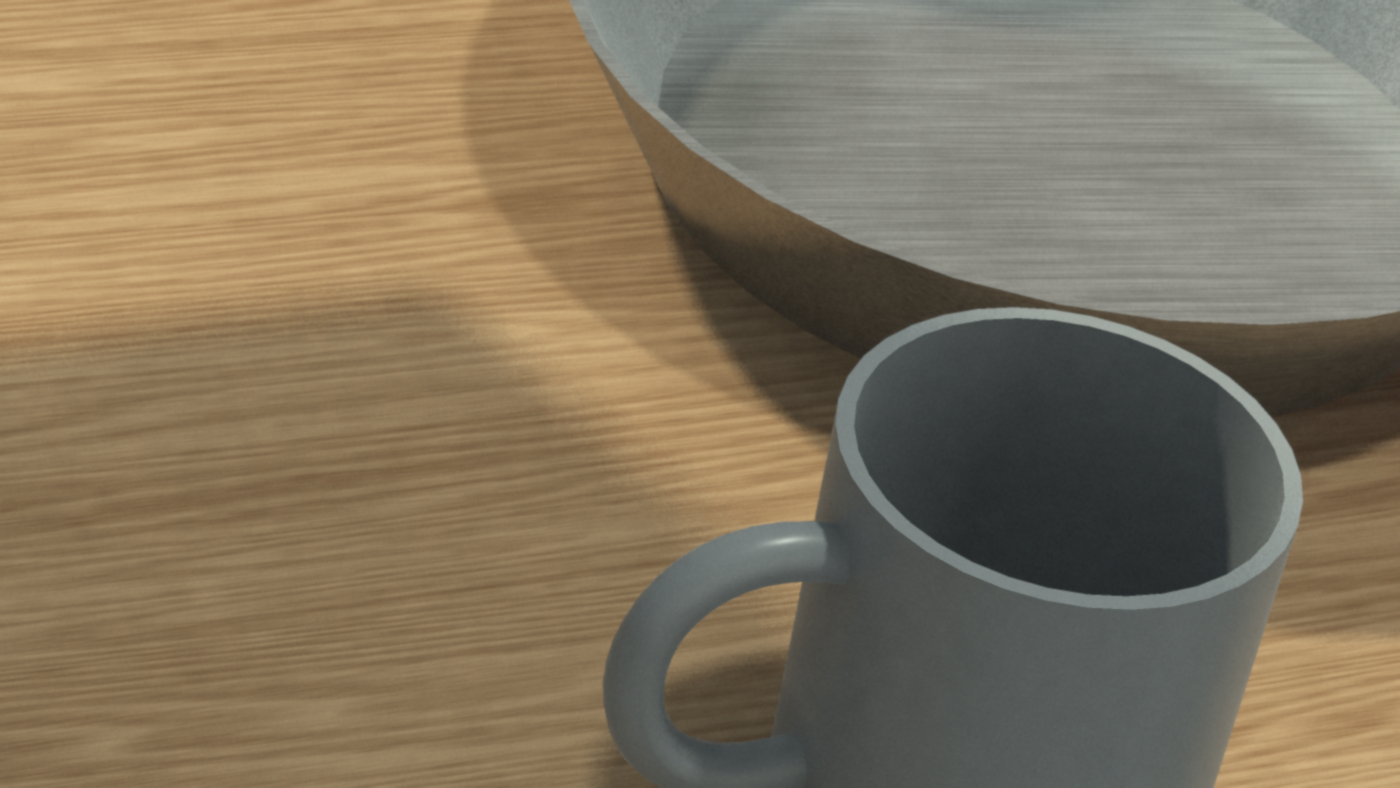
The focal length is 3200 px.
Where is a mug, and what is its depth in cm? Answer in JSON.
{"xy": [962, 642], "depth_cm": 49.7}
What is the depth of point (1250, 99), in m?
0.764
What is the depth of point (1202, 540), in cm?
55.1
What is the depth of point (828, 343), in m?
0.672
